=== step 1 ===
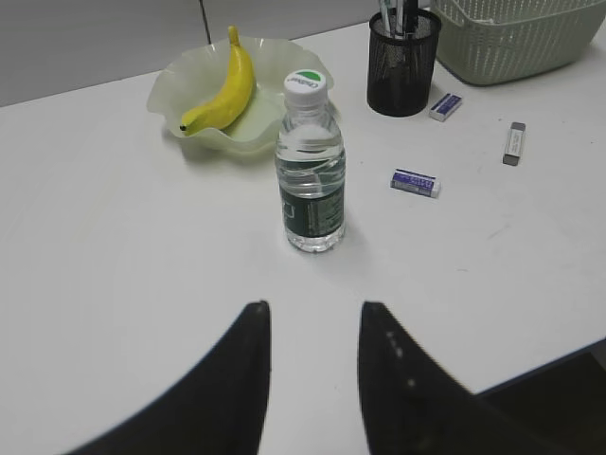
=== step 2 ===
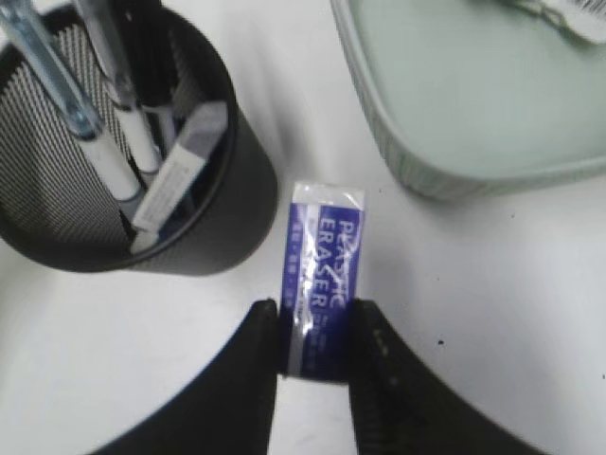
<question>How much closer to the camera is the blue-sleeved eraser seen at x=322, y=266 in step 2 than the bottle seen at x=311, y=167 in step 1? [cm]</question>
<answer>24.6</answer>
